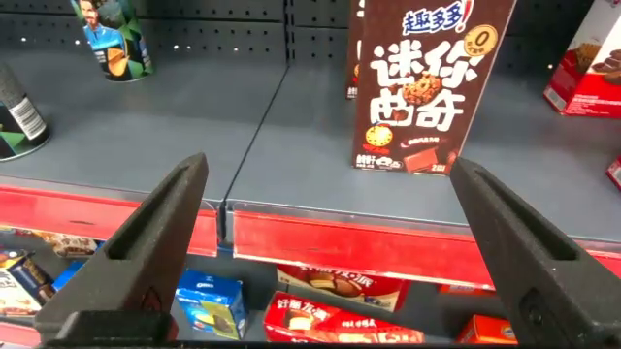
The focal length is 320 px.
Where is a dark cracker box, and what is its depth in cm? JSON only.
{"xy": [432, 39], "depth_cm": 21.0}
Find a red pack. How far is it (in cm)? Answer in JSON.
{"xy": [375, 291], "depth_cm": 57.9}
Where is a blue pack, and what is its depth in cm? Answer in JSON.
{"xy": [208, 295], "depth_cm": 49.7}
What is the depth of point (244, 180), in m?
0.284
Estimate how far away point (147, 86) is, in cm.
42.4
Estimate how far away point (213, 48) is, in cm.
47.5
